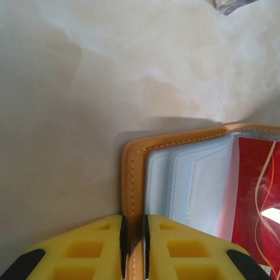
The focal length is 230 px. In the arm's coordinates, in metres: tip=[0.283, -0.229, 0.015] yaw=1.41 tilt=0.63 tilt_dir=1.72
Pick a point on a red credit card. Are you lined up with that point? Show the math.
Red credit card: at (277, 199)
Going straight down, the gripper lands at: (135, 225)
Error right in the picture ≈ 0.070 m
Error up in the picture ≈ 0.001 m
Picture right, in the arm's axes = (cos(yaw), sin(yaw)) = (cos(1.41), sin(1.41)) = (0.160, 0.987)
Picture up, in the arm's axes = (-sin(yaw), cos(yaw)) = (-0.987, 0.160)
Move = error right × picture right + error up × picture up = 0.070 × (0.160, 0.987) + 0.001 × (-0.987, 0.160) = (0.010, 0.069) m
Goal = tip + move = (0.283, -0.229) + (0.010, 0.069) = (0.293, -0.160) m
Distance to move = √(0.010² + 0.069²) = 0.070 m
Lined up (within 0.02 m)? 0.070 ≥ 0.02, so no
